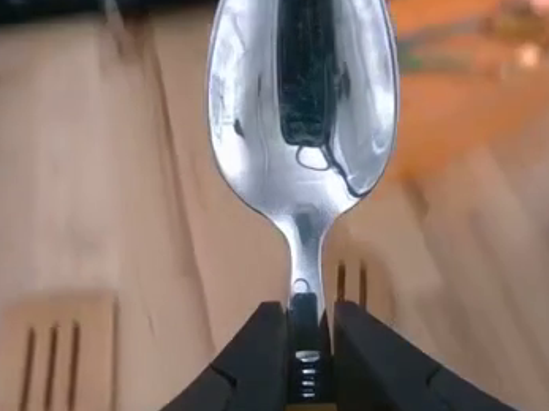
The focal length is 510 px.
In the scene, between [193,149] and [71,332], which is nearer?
[71,332]

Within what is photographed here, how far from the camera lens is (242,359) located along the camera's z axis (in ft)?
0.245

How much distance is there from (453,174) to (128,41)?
0.888 feet

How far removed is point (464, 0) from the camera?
447 millimetres

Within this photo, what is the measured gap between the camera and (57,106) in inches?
14.70

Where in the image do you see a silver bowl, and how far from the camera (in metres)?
(302,59), 0.109 metres

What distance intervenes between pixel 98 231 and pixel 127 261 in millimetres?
29

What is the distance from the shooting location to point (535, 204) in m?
0.322

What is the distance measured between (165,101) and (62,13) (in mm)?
139

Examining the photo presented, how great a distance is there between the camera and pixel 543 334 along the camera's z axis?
27.2 centimetres

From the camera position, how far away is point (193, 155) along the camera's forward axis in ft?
1.133

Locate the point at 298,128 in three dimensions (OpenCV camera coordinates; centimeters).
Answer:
(0.5, -1.6, 10.8)

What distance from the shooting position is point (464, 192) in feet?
1.075

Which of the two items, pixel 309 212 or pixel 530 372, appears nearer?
pixel 309 212

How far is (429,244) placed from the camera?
30.5cm

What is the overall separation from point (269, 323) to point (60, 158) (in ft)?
0.972

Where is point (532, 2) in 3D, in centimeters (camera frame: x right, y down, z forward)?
(21.4, -16.9, 43.7)

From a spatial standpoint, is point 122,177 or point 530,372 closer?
point 530,372
